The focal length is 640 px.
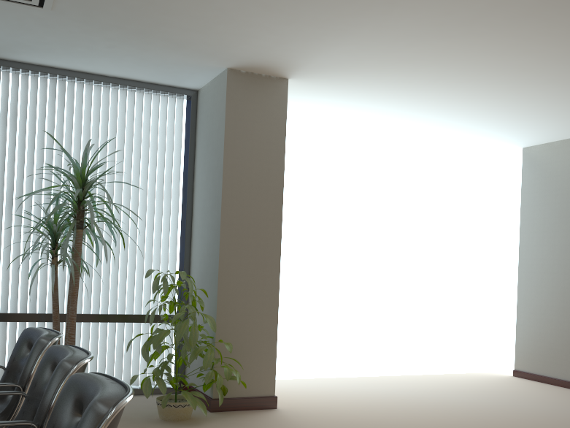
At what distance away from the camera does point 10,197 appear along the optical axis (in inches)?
230

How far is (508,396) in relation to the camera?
6987 mm

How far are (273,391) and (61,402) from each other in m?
3.70

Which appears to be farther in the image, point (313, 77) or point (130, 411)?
point (313, 77)

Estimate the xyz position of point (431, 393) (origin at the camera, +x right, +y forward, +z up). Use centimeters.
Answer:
(160, 695, -196)

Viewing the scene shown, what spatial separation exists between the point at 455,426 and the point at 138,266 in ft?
10.8

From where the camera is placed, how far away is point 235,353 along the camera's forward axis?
5665 millimetres

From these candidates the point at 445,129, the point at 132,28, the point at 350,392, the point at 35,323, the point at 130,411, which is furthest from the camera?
the point at 445,129

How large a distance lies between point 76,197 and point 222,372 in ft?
6.40

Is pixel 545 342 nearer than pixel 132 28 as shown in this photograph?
No

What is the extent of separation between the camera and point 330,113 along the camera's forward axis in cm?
729

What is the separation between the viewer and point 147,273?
528 cm

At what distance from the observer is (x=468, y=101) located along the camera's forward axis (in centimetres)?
658

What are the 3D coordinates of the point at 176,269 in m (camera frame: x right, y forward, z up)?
(-1.11, 6.50, -0.57)

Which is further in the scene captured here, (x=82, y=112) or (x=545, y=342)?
(x=545, y=342)

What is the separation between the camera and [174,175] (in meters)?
6.53

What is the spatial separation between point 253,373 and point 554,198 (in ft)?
15.4

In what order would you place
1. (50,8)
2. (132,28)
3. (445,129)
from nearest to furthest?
(50,8)
(132,28)
(445,129)

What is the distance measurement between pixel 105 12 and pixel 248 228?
215cm

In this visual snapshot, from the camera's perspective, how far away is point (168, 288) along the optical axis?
5199mm

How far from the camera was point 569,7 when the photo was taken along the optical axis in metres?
4.30

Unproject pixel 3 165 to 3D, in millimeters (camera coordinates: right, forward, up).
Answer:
(-2551, 5817, 437)

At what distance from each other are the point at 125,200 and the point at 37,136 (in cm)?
99
